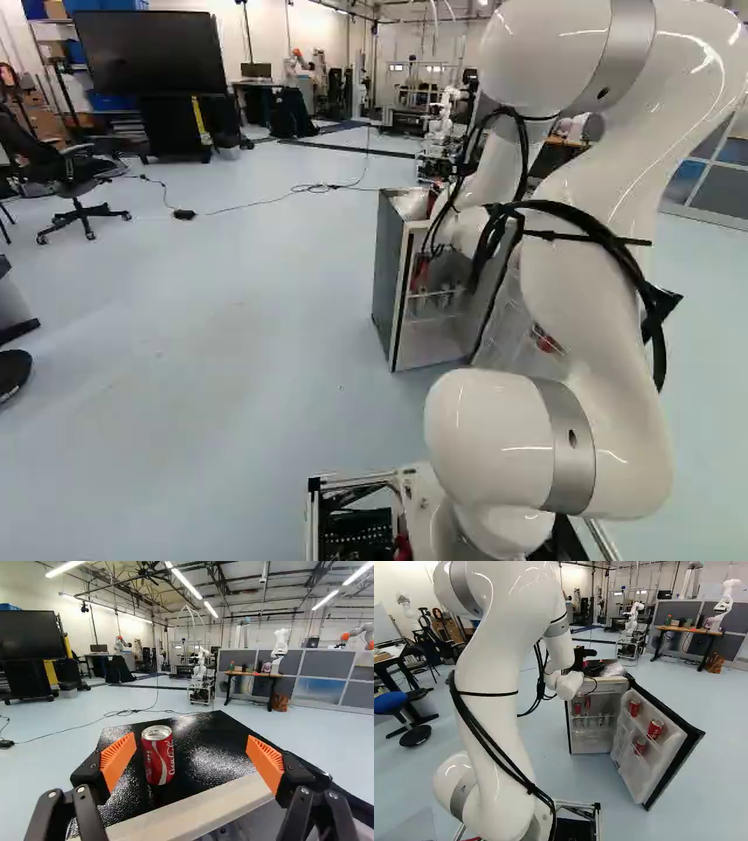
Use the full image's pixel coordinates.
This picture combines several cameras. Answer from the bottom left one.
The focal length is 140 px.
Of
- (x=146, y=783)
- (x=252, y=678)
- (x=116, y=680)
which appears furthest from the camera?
(x=116, y=680)

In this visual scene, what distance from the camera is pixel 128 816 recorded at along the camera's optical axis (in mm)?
246

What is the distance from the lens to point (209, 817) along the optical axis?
0.23 m

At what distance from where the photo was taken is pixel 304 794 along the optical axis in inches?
3.99

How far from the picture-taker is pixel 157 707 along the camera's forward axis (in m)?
2.91

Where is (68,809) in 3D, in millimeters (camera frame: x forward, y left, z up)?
(103, 94, -77)

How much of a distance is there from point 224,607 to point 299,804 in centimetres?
912.0

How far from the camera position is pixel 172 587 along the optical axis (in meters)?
5.78

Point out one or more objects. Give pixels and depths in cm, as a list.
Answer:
- red can [159,757]: 30.8 cm

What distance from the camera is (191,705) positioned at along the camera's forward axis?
3058 millimetres

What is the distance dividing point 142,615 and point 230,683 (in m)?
7.28

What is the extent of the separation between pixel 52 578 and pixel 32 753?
20.842 feet

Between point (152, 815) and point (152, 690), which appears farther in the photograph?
point (152, 690)

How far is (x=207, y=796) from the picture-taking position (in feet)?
0.89

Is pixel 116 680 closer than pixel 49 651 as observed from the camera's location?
No

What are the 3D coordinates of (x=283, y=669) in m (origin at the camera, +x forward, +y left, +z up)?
(3.068, -1.998, 0.840)

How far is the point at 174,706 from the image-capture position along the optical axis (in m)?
3.00

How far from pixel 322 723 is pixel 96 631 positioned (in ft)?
26.62
